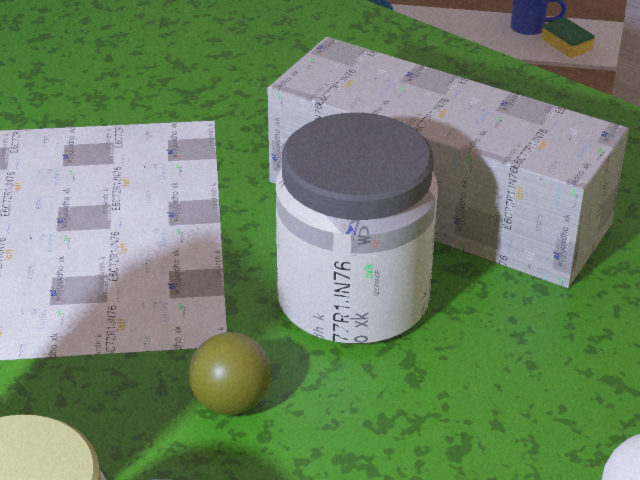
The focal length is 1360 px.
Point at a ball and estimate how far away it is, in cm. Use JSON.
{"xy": [229, 373], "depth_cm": 63.8}
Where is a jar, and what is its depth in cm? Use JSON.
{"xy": [355, 227], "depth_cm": 65.1}
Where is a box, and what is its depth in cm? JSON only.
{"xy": [486, 154], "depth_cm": 72.0}
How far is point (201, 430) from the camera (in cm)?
65.5
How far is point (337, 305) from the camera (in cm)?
68.0
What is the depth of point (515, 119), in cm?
74.6
